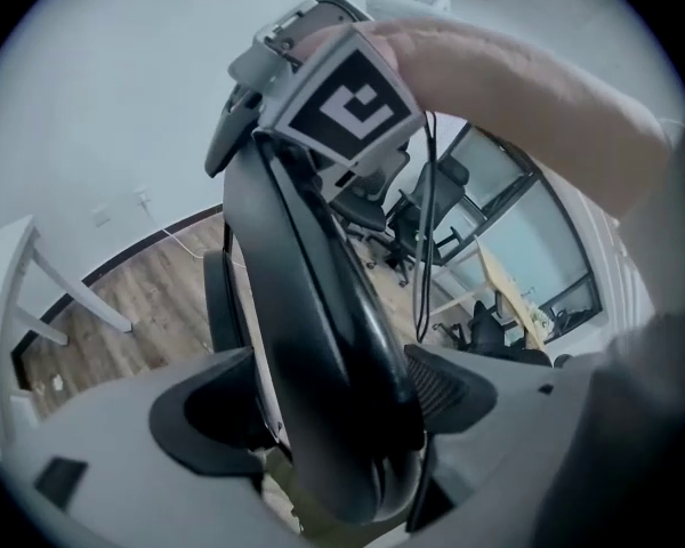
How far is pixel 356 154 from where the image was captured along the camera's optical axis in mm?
88

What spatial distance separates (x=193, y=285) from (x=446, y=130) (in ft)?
7.79

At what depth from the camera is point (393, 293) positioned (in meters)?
1.61

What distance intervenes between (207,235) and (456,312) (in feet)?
8.92

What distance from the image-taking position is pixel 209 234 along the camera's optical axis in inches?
40.53

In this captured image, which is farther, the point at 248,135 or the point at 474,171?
the point at 474,171

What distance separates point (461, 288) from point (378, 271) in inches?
61.34

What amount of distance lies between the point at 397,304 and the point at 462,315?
1.21 m

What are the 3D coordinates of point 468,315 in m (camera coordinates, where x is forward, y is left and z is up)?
(2.095, -1.758, -0.591)

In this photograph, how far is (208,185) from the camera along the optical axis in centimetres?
90.5

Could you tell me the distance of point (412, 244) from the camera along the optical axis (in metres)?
1.39

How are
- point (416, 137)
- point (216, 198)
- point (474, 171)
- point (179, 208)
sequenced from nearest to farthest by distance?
point (179, 208) → point (216, 198) → point (416, 137) → point (474, 171)

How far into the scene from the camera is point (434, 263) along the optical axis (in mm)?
1458

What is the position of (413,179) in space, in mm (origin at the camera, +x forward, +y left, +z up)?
(1570, -745, 963)

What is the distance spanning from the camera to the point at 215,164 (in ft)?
0.39

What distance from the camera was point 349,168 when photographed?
4.03 inches

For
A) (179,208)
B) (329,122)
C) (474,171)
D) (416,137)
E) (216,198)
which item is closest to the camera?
(329,122)

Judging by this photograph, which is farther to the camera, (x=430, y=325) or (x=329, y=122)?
(x=430, y=325)

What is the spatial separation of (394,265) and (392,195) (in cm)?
76.6

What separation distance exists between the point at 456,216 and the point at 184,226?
2743mm

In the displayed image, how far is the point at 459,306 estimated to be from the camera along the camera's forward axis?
2093 millimetres

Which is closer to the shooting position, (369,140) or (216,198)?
(369,140)

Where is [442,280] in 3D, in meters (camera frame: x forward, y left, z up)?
(2.179, -1.360, -0.093)
